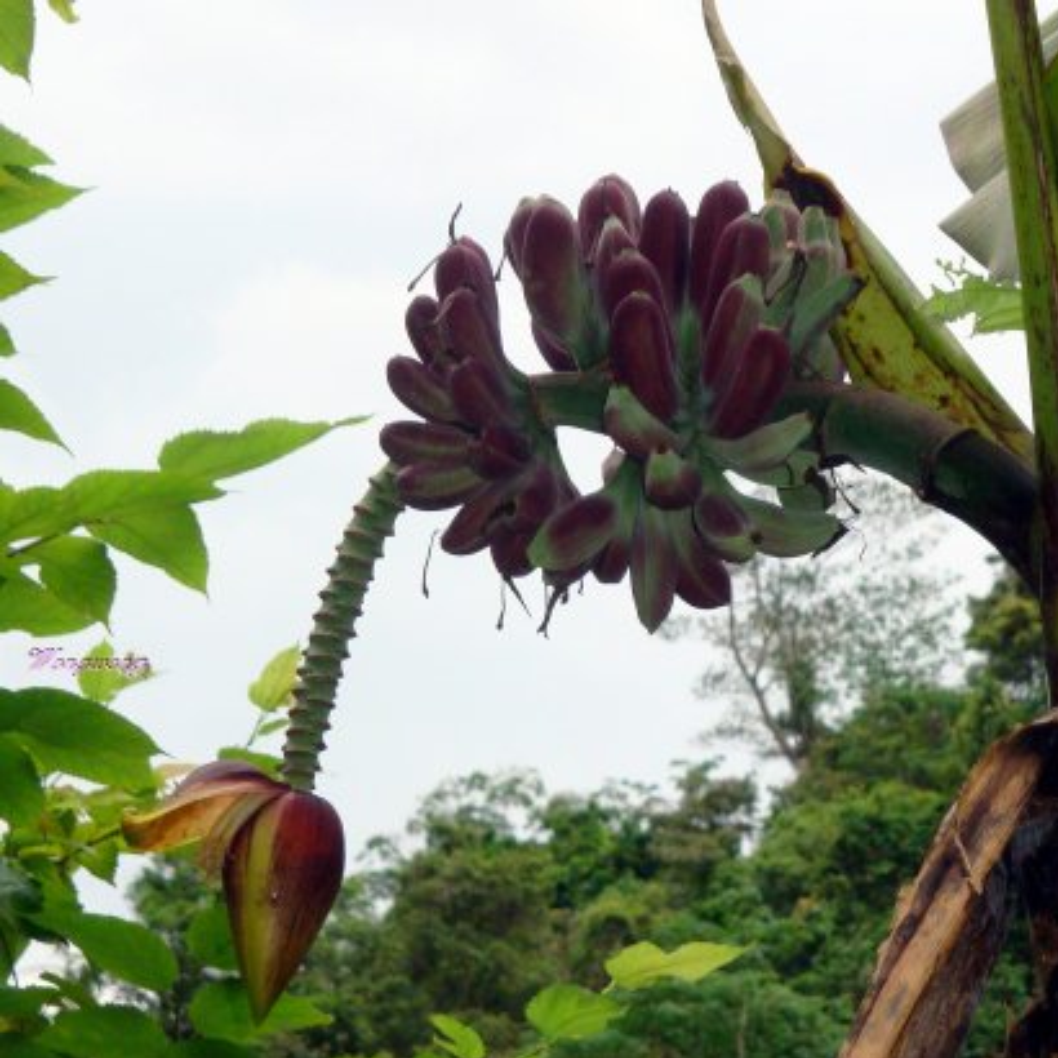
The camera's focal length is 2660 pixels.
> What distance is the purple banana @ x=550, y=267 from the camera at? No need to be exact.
approximately 257 centimeters
